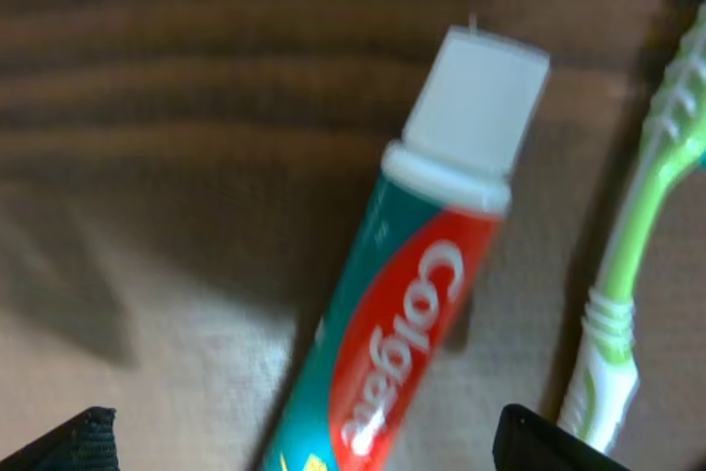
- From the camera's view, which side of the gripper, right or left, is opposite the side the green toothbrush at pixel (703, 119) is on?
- left
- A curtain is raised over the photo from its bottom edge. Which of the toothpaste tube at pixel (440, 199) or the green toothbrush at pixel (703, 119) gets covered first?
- the toothpaste tube
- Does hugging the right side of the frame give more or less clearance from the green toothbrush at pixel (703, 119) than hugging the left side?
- less
